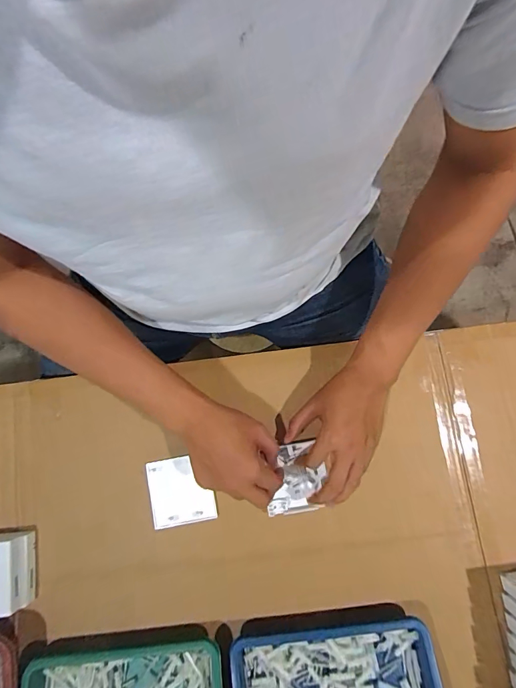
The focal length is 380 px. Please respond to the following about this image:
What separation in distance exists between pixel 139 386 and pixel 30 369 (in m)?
1.110

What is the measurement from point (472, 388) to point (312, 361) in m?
0.224

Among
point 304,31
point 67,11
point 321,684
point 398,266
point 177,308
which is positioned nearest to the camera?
point 67,11

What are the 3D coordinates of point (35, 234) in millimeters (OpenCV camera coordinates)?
(-156, -77, 257)

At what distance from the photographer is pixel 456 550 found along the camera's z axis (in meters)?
0.513

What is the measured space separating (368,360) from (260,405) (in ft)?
0.554

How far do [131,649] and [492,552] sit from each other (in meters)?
0.482

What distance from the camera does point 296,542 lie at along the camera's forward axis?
22.36 inches

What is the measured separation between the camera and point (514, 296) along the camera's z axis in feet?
4.268

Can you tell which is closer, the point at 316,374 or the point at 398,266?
the point at 398,266

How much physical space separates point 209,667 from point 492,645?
35.4 centimetres

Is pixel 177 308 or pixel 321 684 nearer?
pixel 177 308

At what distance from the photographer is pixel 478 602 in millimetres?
502

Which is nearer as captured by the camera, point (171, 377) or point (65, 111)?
point (65, 111)

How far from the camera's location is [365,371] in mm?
453

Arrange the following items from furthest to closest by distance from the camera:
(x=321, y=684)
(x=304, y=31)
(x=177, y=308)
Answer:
(x=321, y=684), (x=177, y=308), (x=304, y=31)

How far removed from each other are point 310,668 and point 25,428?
48.8cm

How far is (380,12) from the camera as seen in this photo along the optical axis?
0.545 ft

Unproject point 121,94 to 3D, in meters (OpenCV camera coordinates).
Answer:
(-0.066, -0.120, 0.175)

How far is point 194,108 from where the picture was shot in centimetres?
18.4

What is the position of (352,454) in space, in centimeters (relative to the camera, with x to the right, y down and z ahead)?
(10.9, 12.7, 44.8)

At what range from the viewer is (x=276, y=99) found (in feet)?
0.603

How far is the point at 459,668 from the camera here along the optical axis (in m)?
0.490
